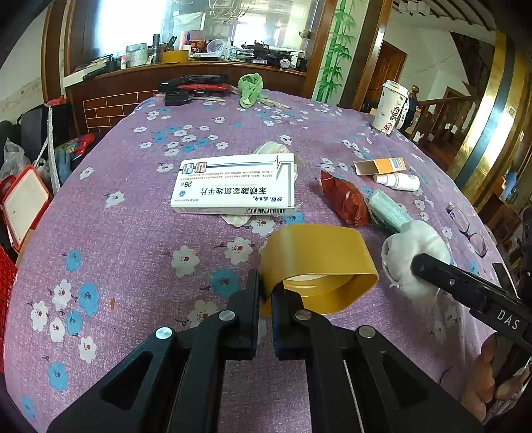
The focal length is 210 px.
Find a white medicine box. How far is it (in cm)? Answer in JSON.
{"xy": [234, 190], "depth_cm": 17.0}
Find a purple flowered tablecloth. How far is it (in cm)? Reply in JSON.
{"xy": [133, 233], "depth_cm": 15.5}
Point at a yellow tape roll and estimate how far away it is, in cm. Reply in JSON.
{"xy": [319, 256], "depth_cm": 9.3}
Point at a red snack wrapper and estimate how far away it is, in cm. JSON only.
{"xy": [344, 200], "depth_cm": 20.0}
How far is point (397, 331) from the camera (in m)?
0.133
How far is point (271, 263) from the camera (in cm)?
10.1
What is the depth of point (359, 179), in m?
0.294
